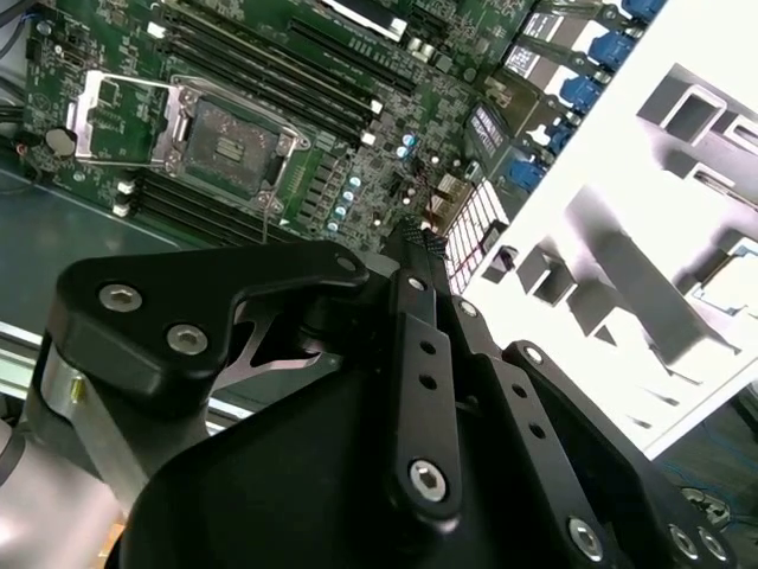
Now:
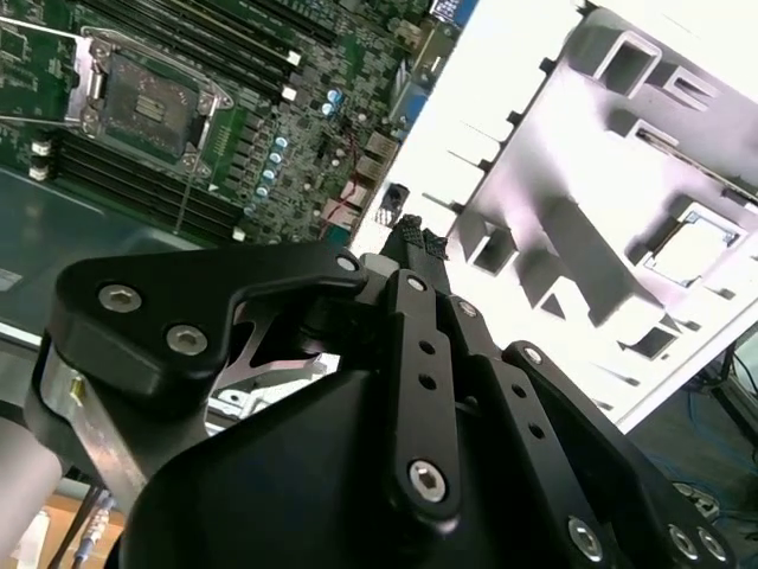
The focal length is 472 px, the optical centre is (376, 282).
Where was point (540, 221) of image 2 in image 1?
[593, 253]
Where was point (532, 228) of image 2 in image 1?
[585, 259]
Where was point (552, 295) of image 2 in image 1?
[604, 324]
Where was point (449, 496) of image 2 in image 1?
on the gripper
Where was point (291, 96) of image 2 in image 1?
[371, 141]
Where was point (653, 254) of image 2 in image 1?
[701, 284]
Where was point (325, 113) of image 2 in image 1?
[399, 155]
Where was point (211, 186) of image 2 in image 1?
[282, 221]
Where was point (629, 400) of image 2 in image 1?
[667, 419]
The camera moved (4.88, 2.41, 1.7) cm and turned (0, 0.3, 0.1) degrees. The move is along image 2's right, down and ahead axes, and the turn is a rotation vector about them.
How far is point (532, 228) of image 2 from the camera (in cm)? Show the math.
Match in image 1: (585, 259)
Lens distortion: small
Without the rotation = (585, 259) rotated by (0, -0.3, -0.1) degrees = (582, 259)
Disparity in x = 582 - 532 = 50 px
Pixels from centre = 582 - 376 = 206 px
Depth = (focal length * move right - pixels from centre * move ahead) / disparity = (472 * 4.88 - 206 * 1.7) / 50 = (2303.36 - 350.2) / 50 = 1953.16 / 50 = 39.1 cm
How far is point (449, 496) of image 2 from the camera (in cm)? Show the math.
Match in image 1: it moves with the camera, so can't triangulate
Depth by eye ~ 6.3 cm
